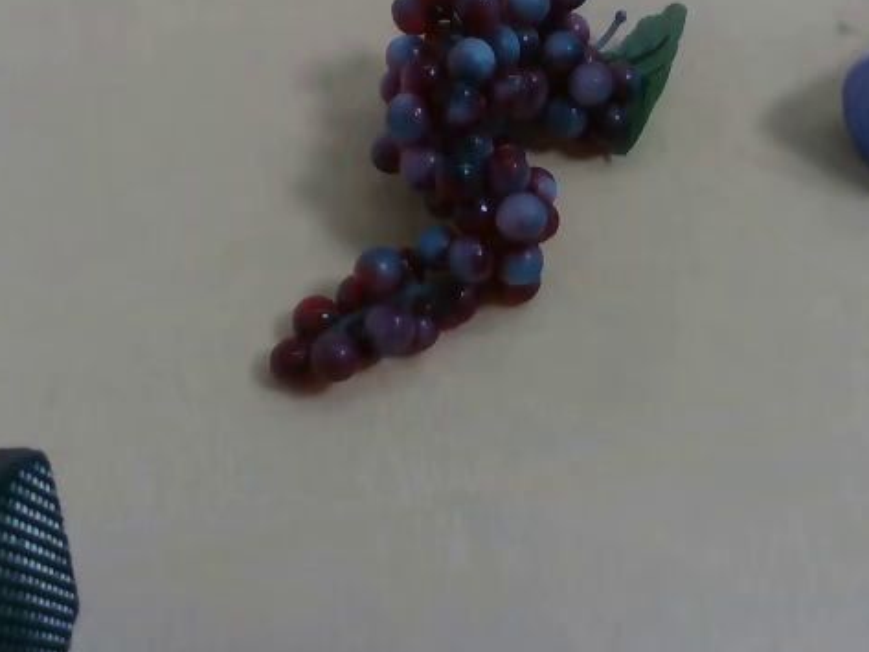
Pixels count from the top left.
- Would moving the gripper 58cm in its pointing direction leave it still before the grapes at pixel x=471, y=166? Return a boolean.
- False
